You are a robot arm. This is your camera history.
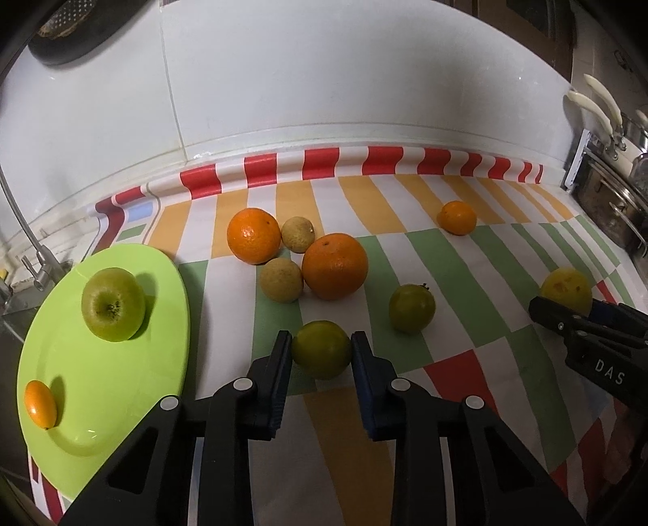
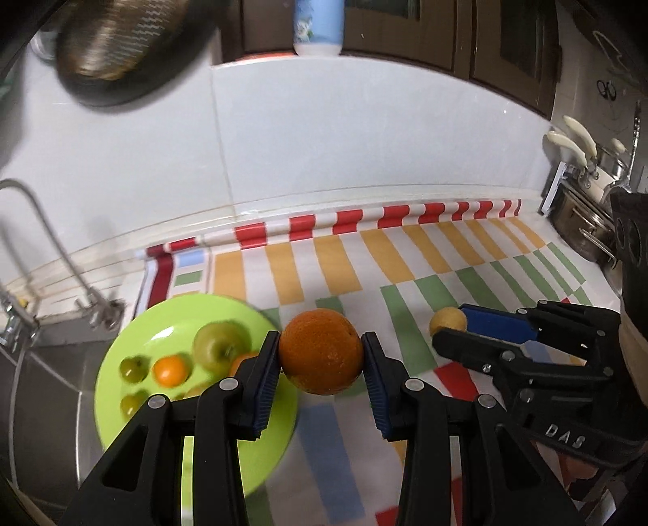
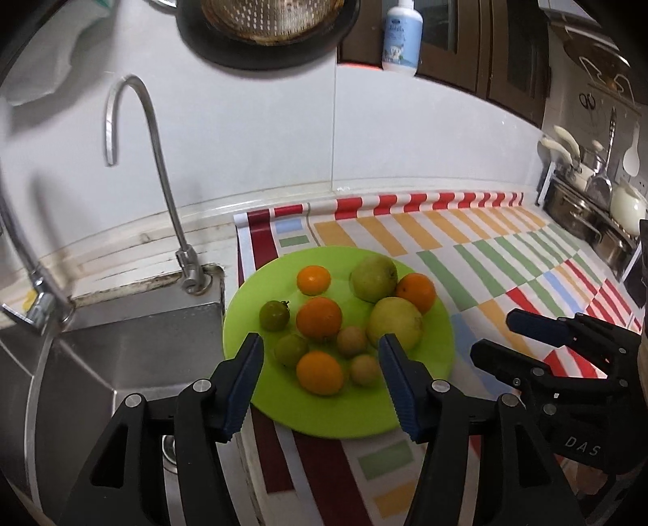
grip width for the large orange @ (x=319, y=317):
3.9 cm.
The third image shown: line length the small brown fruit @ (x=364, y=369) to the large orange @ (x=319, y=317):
5.8 cm.
